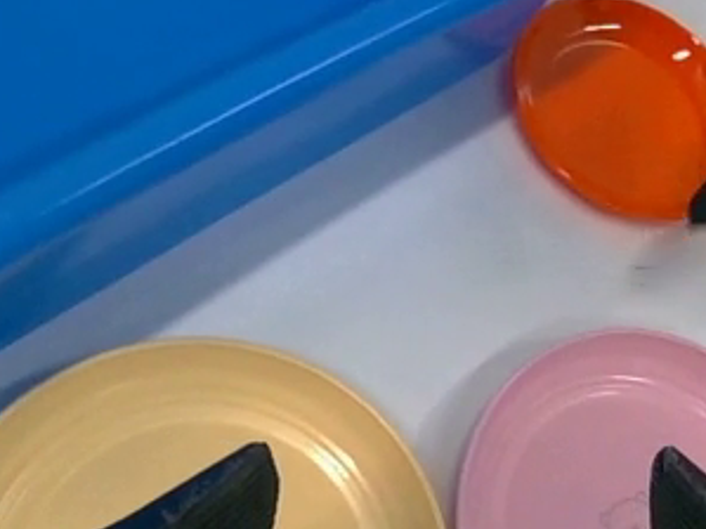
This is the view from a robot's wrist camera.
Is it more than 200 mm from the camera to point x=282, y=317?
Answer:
Yes.
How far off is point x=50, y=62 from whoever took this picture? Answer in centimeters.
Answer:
46.6
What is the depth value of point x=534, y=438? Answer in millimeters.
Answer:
437
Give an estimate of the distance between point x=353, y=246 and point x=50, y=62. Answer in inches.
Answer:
6.4
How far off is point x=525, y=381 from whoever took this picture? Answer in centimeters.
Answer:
44.2
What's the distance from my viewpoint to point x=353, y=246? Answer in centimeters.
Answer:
46.3
